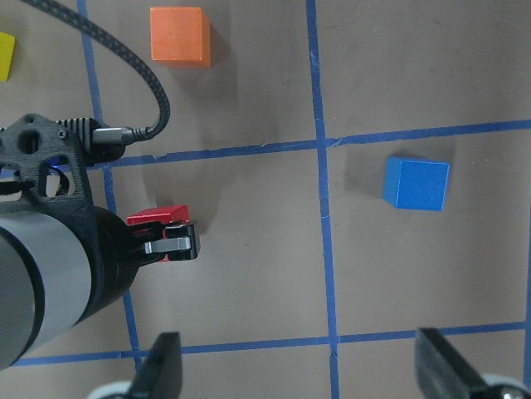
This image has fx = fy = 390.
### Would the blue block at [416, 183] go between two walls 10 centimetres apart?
yep

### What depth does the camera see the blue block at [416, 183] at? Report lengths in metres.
0.384

